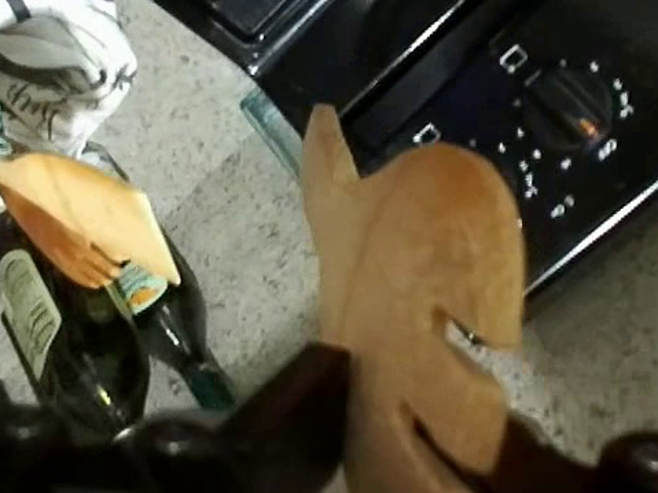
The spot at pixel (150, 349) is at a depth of 84.5 cm.
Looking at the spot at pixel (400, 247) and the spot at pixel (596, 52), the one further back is the spot at pixel (596, 52).
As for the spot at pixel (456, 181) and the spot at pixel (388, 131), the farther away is the spot at pixel (388, 131).
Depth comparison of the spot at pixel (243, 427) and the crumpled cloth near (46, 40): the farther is the crumpled cloth near (46, 40).
